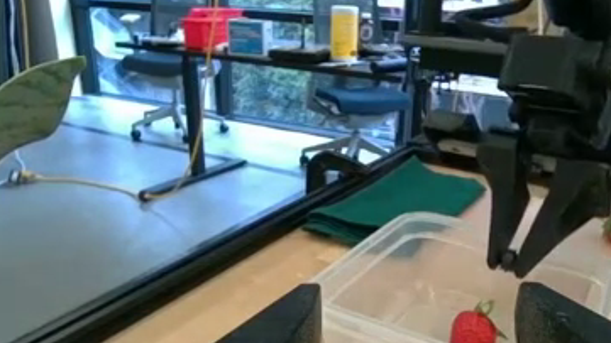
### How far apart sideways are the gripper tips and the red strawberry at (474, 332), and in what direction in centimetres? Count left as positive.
-6.0

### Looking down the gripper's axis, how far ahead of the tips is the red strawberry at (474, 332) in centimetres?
23.2

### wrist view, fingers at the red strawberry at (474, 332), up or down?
down

